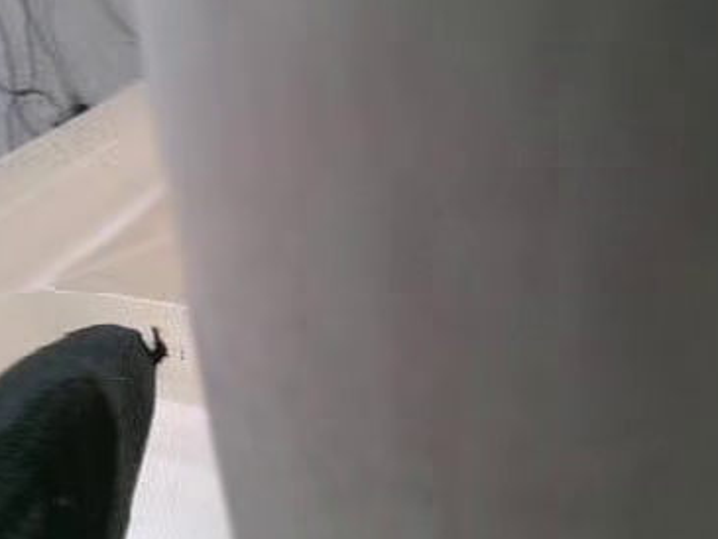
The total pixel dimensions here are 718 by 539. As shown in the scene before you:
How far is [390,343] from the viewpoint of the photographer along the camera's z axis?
62 mm

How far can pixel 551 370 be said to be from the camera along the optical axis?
0.207ft

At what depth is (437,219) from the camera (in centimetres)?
5.5

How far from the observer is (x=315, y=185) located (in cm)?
5.9

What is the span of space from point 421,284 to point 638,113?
21mm

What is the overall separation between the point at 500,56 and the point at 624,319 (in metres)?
0.023

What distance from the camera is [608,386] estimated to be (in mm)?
62

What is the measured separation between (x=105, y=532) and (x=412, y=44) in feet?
0.191

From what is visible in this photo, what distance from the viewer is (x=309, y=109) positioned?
0.056m

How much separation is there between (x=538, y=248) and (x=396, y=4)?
1.9cm

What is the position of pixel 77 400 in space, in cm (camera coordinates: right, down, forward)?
(-2.8, 1.3, 7.7)

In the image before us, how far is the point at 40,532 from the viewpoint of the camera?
6.9 cm

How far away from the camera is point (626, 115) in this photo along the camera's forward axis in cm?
4.4

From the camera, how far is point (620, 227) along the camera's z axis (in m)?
0.050

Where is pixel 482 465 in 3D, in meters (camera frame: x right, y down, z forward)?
(0.010, 0.016, 0.067)

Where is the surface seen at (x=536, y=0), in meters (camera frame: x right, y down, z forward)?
(0.009, -0.014, 0.042)
